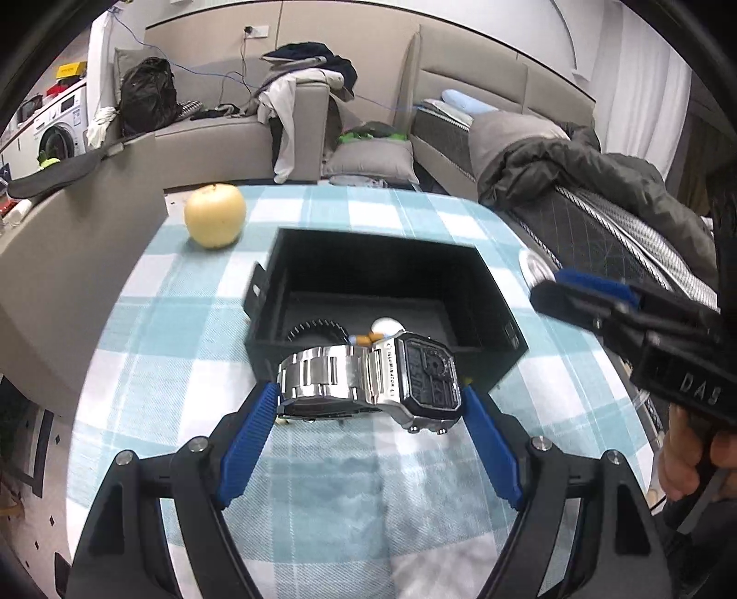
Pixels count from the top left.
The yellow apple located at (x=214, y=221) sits 25.9 centimeters from the camera.
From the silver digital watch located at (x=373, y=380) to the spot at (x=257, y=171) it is 134.1 centimeters.
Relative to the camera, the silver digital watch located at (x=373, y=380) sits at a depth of 9.8 centimeters.
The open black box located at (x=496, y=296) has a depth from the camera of 20.1 centimeters.
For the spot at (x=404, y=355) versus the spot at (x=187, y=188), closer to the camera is the spot at (x=404, y=355).
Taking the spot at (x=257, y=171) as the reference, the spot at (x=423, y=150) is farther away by 22.6 centimeters.
